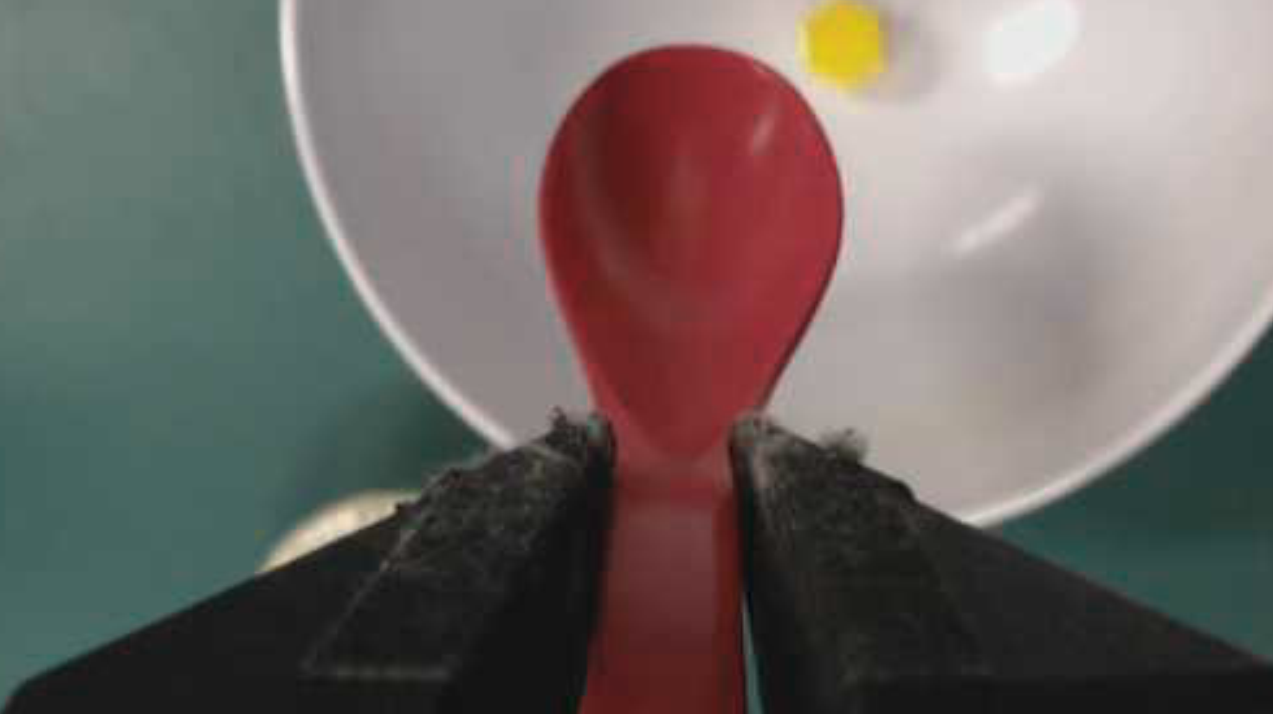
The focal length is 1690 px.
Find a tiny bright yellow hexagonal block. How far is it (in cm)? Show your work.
Location: (843, 37)
Opposite edges: (801, 41), (884, 41)
Span in the image = 884 - 801 = 83 px
Actual span ≈ 1.4 cm
Distance = focal length * actual span / span in the image = 1690 * 1.4 / 83 = 28.5 cm
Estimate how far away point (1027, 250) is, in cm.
26.9
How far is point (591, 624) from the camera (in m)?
0.130
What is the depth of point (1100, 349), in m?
0.246
